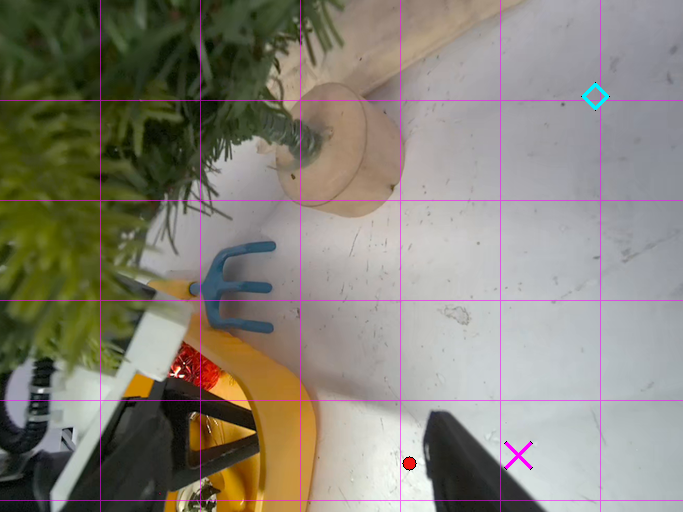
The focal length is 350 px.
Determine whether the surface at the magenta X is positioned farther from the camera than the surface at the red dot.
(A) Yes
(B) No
B

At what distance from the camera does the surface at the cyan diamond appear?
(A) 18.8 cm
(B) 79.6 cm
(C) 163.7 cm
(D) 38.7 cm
A

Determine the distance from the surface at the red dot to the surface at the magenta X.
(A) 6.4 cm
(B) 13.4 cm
A

